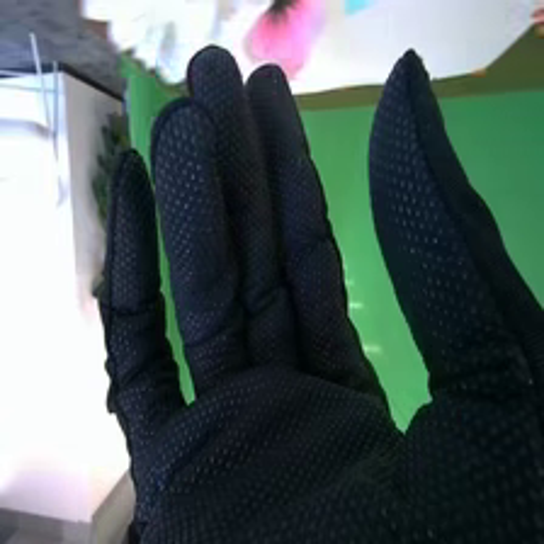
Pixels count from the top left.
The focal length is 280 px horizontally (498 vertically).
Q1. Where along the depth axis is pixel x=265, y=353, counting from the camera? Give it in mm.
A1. 91

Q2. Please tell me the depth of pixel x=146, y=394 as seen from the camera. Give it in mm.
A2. 108

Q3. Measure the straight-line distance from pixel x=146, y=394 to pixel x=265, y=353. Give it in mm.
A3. 52

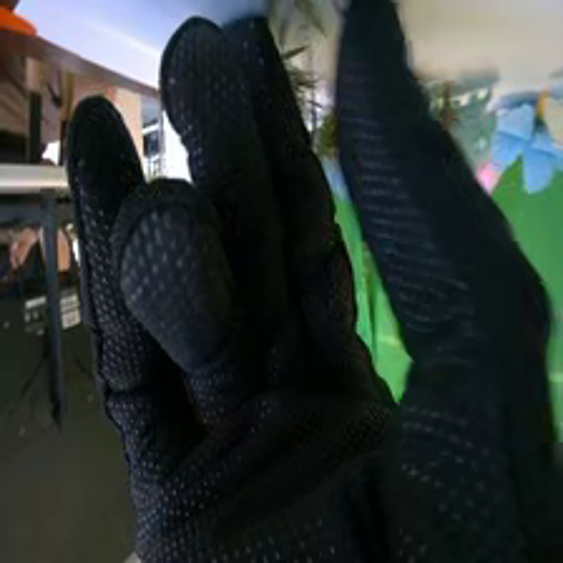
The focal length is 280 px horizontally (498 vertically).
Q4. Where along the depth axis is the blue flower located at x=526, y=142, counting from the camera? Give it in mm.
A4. 171

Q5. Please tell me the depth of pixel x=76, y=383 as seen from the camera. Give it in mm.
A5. 473

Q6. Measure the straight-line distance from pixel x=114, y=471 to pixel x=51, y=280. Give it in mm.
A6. 225

